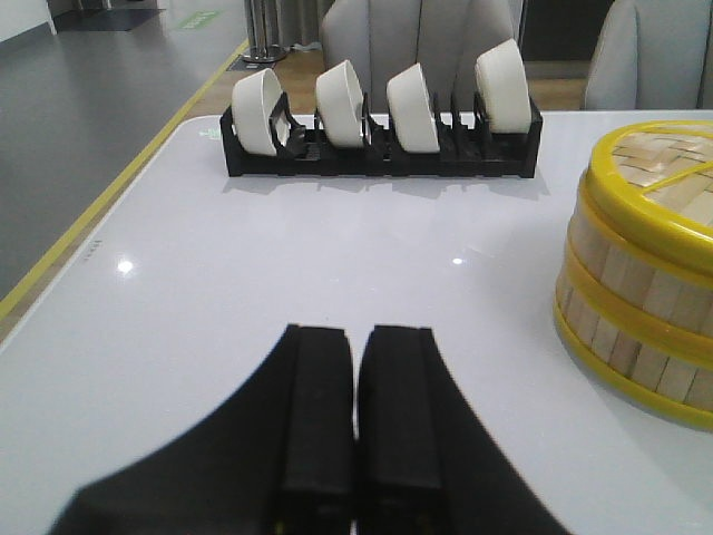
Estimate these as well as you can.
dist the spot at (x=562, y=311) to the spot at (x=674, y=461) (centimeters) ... 13.7
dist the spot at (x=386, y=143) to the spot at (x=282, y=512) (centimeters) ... 70.5
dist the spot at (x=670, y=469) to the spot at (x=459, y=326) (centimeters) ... 18.3
